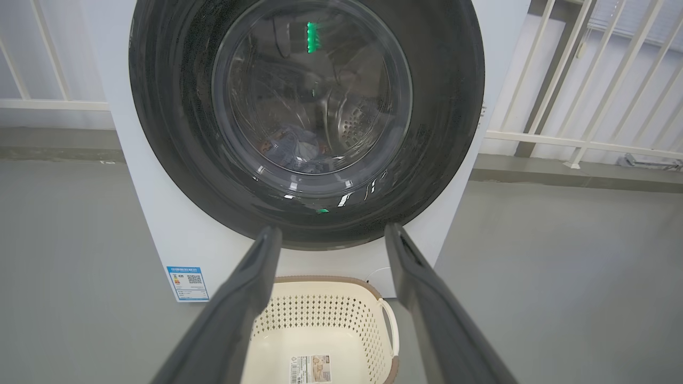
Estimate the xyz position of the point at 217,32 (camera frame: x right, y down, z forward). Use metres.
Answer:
(-0.148, -0.190, 0.315)

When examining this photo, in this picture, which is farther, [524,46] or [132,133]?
[524,46]

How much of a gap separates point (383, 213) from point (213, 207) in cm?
26.7

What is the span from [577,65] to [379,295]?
1.473 meters

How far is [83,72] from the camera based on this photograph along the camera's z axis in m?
0.938

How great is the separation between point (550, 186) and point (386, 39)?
4.452 feet

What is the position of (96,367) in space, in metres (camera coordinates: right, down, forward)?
(-0.439, 0.327, 0.449)

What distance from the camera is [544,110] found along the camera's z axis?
4.158 ft

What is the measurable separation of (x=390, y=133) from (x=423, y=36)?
0.452 feet

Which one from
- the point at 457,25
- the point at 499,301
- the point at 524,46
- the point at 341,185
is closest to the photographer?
the point at 457,25

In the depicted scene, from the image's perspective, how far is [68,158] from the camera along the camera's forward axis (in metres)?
1.069

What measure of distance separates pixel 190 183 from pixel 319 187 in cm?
20.0

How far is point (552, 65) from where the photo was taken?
1.192 meters

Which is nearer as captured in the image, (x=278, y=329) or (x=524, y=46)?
(x=278, y=329)

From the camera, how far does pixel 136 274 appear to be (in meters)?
0.633

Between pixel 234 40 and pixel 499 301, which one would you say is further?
pixel 499 301

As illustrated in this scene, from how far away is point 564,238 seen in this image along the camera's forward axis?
0.890m

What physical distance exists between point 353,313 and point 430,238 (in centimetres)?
21.8

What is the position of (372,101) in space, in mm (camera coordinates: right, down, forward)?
(51, -128, 390)

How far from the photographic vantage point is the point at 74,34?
867 millimetres

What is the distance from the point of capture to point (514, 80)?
47.90 inches

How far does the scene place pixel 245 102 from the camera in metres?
0.383

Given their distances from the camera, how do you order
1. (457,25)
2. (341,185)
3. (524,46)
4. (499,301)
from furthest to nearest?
1. (524,46)
2. (499,301)
3. (341,185)
4. (457,25)
